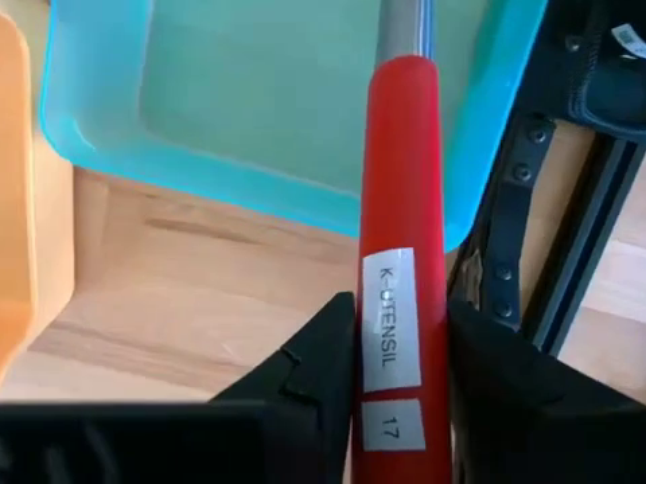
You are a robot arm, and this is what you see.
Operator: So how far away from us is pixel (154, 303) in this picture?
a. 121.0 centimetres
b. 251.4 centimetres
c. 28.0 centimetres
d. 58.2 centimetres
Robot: c.
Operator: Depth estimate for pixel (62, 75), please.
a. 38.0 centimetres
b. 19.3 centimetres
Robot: b.
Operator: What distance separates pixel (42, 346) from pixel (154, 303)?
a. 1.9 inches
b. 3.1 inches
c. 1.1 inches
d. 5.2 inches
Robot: b.
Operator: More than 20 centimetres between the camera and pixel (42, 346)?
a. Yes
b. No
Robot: a.
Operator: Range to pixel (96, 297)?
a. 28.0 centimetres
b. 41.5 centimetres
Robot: a.
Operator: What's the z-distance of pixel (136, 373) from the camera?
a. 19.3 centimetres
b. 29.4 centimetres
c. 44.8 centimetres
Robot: b.
